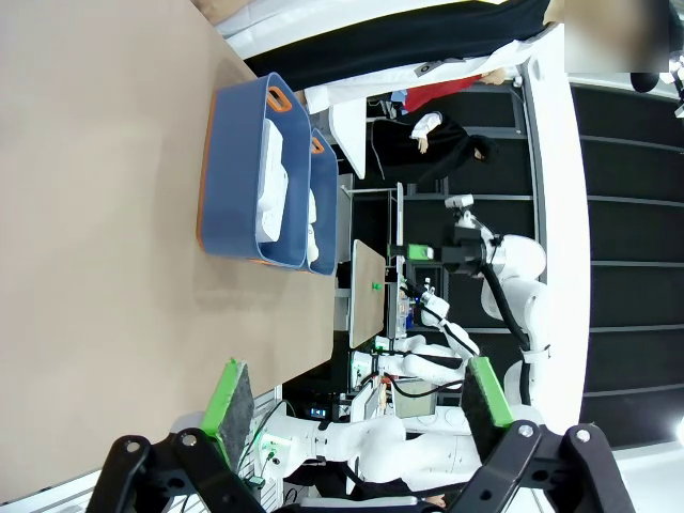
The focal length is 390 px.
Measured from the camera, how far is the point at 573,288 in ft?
11.517

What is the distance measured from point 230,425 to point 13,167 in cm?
28.6

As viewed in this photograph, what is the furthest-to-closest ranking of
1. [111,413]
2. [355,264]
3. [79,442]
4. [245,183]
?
1. [355,264]
2. [245,183]
3. [111,413]
4. [79,442]

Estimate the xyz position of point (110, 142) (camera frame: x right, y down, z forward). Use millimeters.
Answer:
(-238, -124, 338)

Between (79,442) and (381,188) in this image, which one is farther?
(381,188)

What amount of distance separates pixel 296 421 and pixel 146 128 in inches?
33.43

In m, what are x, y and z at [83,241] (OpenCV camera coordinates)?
(-0.243, -0.020, 0.310)

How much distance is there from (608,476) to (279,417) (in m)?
1.035

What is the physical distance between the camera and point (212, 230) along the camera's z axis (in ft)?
1.623

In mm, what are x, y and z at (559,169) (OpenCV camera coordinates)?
(2309, -986, 3586)

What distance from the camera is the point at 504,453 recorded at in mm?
85

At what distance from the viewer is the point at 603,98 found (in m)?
3.507

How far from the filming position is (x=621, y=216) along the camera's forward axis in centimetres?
342.0

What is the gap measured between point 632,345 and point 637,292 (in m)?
0.588

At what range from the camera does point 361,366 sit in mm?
2091

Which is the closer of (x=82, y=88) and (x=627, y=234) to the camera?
(x=82, y=88)

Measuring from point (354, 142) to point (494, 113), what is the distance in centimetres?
300.8

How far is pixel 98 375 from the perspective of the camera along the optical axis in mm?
320

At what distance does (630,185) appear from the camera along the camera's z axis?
3396 millimetres

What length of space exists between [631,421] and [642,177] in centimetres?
276.5

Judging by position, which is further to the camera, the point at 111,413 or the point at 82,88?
the point at 111,413

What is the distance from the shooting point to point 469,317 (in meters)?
3.795

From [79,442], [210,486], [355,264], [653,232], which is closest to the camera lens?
[210,486]
